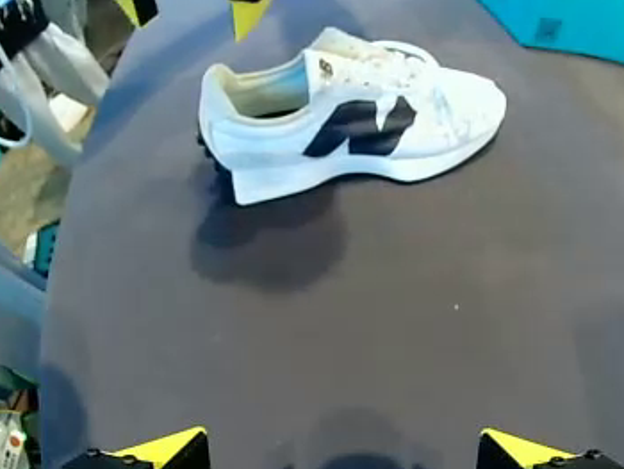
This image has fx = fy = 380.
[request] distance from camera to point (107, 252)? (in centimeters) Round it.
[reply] 35 centimeters
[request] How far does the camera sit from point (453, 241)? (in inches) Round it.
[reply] 12 inches
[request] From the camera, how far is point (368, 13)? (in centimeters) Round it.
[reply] 53 centimeters
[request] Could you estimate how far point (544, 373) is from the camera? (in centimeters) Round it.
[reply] 24 centimeters
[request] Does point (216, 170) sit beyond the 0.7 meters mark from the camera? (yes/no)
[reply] no
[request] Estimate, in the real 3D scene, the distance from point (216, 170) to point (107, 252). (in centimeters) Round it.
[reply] 14 centimeters
